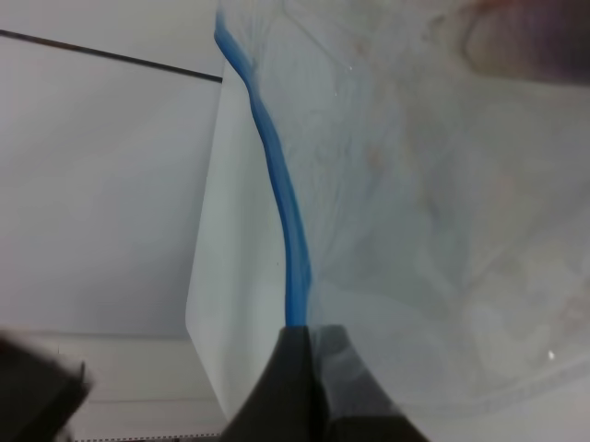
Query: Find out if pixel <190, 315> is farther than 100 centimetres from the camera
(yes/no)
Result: No
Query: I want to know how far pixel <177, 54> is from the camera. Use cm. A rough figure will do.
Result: 68
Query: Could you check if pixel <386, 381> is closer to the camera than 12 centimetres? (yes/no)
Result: No
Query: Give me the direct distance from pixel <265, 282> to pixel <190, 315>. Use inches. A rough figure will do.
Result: 9
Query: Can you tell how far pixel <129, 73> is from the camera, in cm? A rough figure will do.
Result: 67
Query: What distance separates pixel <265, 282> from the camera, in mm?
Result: 482
